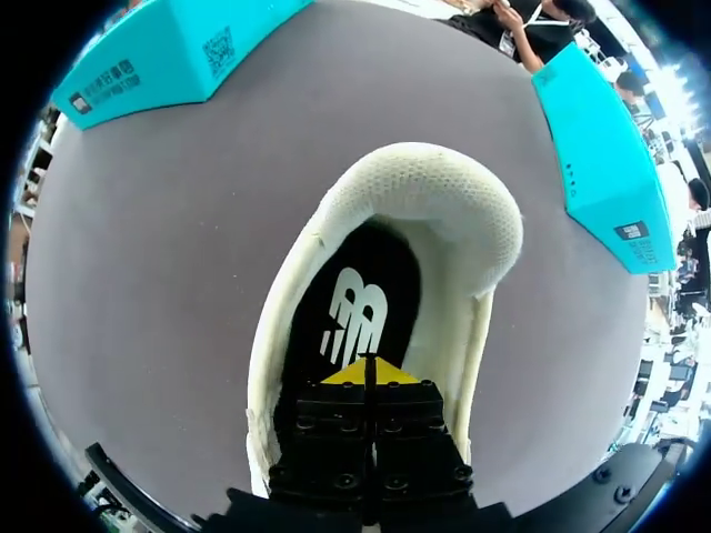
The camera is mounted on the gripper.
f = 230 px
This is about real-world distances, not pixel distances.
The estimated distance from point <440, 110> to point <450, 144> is 4.4 centimetres.
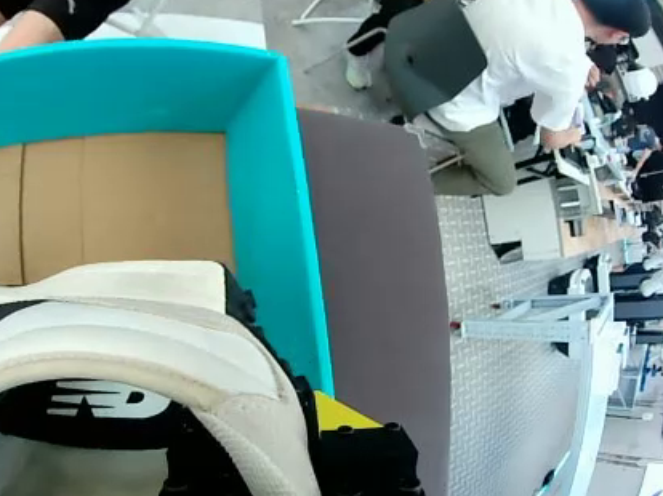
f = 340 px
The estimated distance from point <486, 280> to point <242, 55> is 202.6 centimetres.
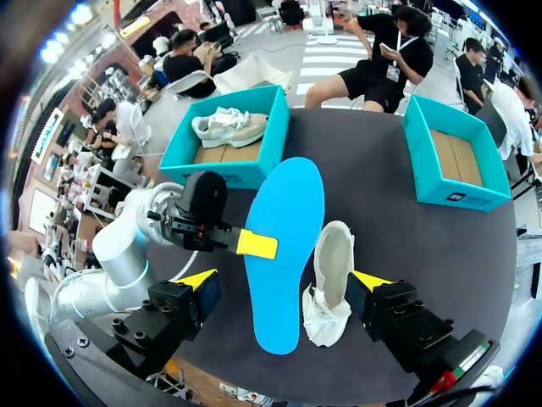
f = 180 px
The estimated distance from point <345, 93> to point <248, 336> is 134.3 centimetres.
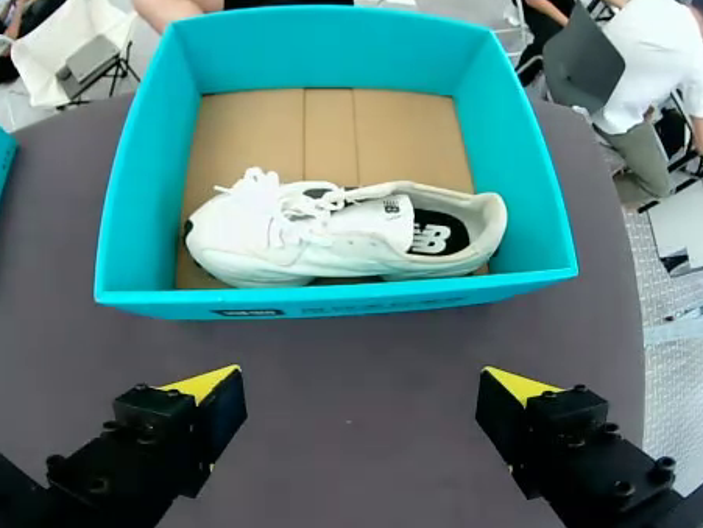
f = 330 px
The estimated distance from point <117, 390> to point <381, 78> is 50.4 centimetres.
